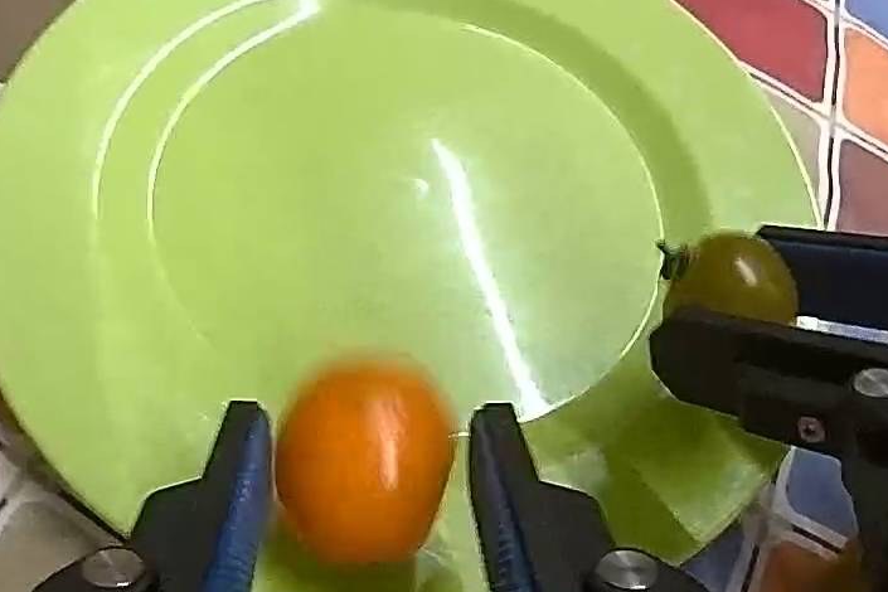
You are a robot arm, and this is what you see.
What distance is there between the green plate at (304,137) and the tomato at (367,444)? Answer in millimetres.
114 millimetres
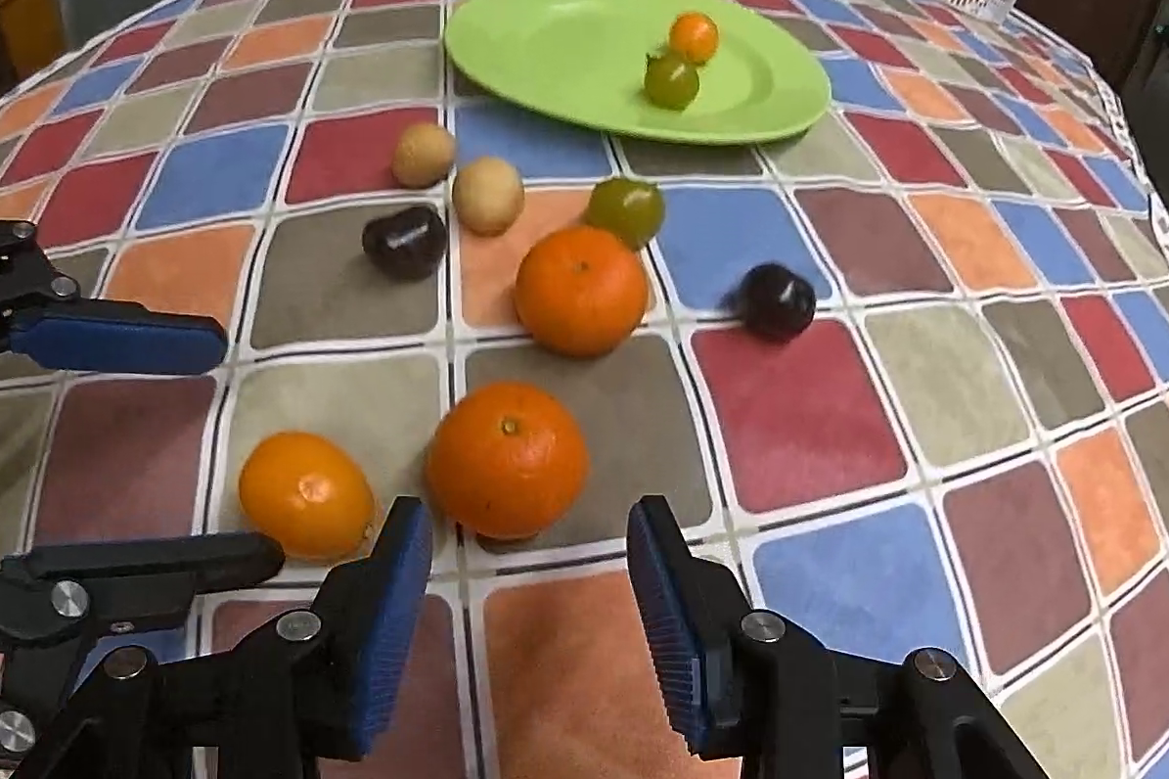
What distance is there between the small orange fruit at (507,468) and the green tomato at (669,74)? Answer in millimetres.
219 millimetres
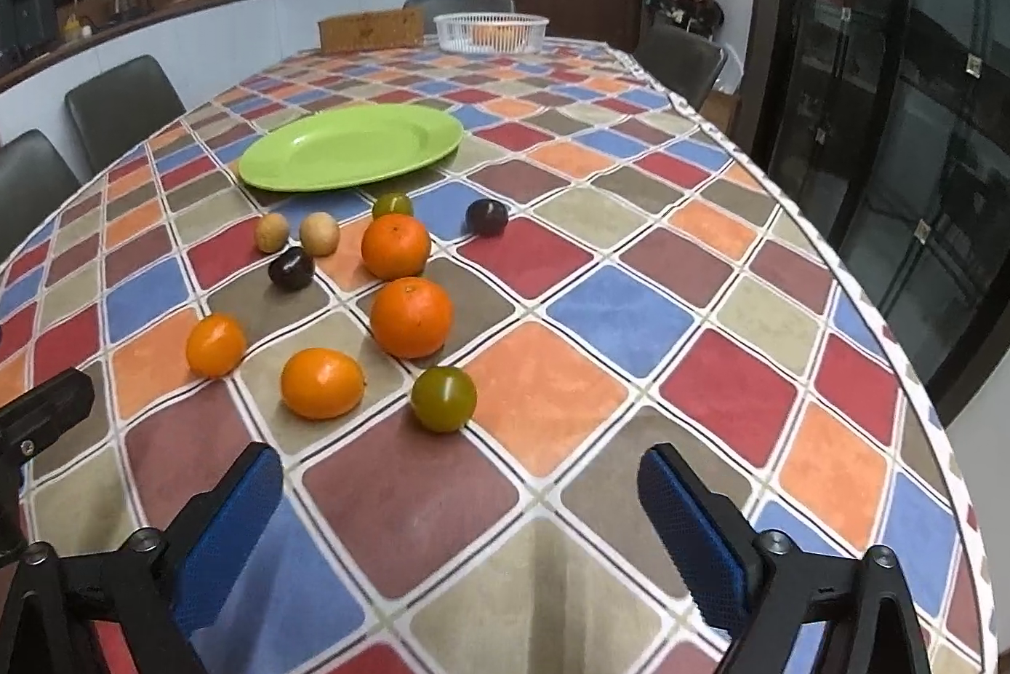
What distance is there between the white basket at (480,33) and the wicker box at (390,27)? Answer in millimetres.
261 millimetres
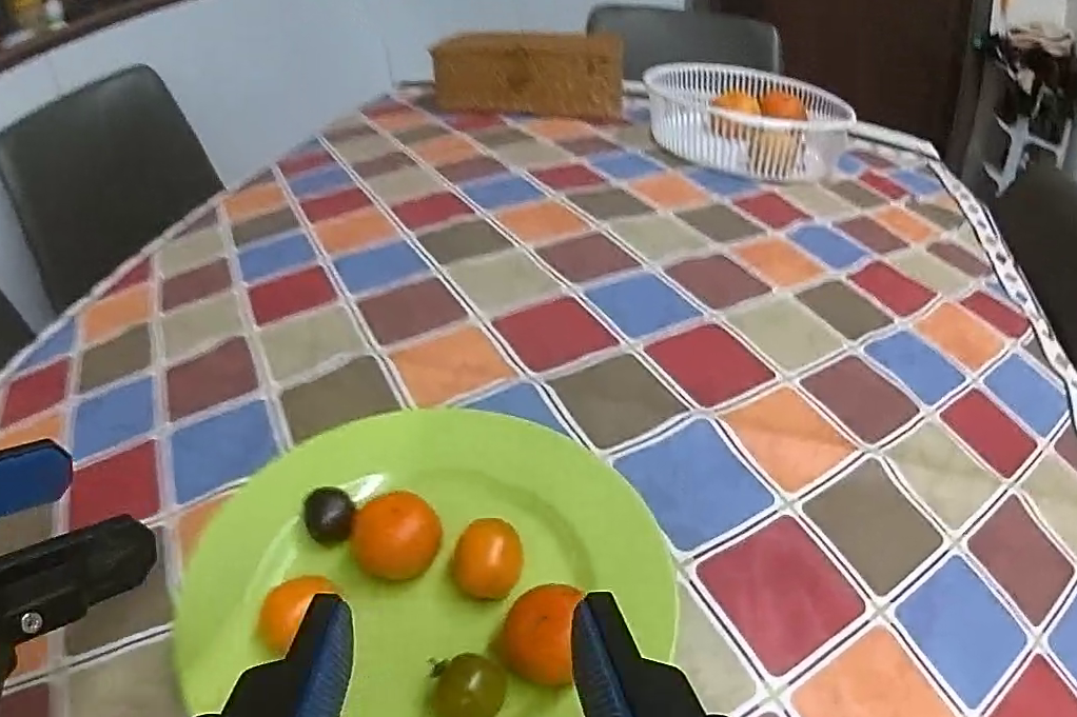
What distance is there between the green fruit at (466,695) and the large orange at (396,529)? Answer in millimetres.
80 millimetres
